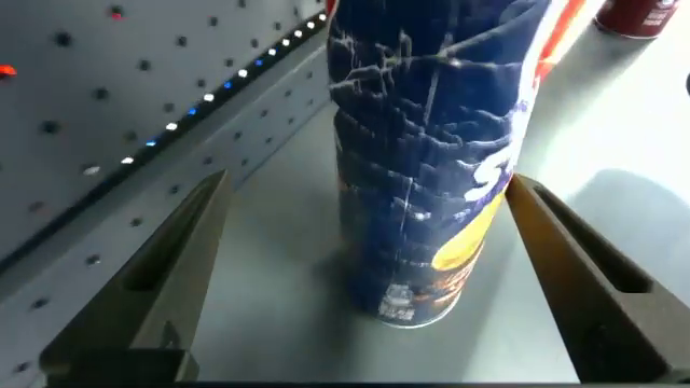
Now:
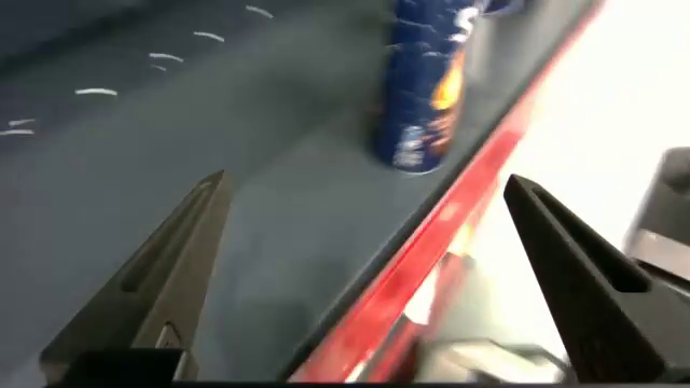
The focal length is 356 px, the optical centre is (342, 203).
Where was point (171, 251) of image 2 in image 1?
on the gripper
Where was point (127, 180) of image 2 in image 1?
out of view
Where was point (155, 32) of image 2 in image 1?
hidden
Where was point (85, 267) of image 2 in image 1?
out of view
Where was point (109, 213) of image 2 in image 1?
out of view
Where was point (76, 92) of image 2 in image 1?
out of view
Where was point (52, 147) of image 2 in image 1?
out of view
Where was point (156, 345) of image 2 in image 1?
on the gripper
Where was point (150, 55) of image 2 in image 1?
hidden
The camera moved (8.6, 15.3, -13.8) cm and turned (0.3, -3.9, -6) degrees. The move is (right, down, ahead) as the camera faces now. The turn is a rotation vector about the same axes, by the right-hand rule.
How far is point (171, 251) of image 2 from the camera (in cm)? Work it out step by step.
Same point in image 1: it moves with the camera, so can't triangulate
Depth ~ 8.9 cm
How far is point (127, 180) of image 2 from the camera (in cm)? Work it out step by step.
Same point in image 1: out of view, so can't triangulate
Depth ~ 25.9 cm
